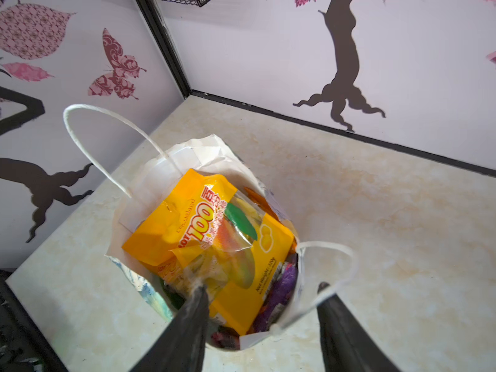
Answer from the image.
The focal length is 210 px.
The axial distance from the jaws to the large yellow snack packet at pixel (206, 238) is 9.0 cm.
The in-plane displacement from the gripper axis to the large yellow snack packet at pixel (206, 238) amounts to 4.9 cm left and 5.0 cm down.
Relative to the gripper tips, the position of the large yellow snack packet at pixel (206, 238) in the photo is higher.
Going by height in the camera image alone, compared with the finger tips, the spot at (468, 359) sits lower.
